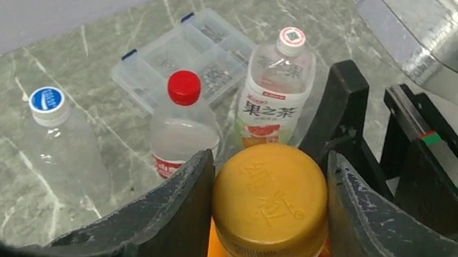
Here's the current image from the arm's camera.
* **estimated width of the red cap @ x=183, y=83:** 3.0 centimetres
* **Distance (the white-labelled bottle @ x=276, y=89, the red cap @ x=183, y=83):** 12.5 centimetres
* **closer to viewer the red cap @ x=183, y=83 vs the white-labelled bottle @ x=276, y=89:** the red cap
